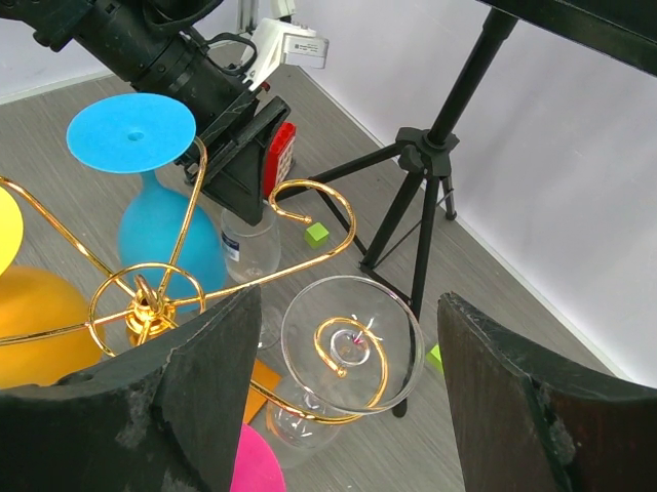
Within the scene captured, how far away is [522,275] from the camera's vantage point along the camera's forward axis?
28.17 inches

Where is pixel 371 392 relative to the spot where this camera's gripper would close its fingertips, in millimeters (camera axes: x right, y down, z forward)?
(16, 56, 72)

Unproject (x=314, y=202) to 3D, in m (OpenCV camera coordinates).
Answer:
(-0.021, -0.069, 0.708)

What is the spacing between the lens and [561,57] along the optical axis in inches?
20.99

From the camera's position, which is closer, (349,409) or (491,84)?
(349,409)

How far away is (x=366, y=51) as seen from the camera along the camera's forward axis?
757mm

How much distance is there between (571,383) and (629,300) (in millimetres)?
665

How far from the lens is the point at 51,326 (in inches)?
12.03

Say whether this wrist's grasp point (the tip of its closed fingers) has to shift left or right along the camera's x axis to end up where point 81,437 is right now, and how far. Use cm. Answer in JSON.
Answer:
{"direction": "left", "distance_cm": 3.6}

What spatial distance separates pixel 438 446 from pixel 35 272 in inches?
18.46

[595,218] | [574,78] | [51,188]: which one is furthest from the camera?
[51,188]

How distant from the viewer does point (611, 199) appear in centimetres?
56.2

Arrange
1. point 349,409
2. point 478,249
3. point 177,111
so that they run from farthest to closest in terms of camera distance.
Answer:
1. point 478,249
2. point 177,111
3. point 349,409

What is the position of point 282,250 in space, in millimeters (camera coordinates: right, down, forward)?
(-65, 7, 651)

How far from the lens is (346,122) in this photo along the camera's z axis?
2.708ft

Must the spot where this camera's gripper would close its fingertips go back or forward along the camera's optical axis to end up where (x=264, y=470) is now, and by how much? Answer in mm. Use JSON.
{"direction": "forward", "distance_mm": 38}

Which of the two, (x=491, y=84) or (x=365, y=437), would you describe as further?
(x=491, y=84)

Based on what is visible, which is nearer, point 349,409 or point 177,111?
point 349,409

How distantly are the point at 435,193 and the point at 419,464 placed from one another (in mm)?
329

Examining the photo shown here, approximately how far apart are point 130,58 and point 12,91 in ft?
1.964

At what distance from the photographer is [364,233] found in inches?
27.42

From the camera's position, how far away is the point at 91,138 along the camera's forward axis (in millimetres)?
281

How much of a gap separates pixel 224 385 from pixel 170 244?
24.6cm

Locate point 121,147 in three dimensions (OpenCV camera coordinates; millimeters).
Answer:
(-128, -61, 282)

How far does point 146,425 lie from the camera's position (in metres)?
0.071

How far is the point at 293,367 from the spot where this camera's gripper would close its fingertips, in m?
0.078

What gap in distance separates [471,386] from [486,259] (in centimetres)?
65.5
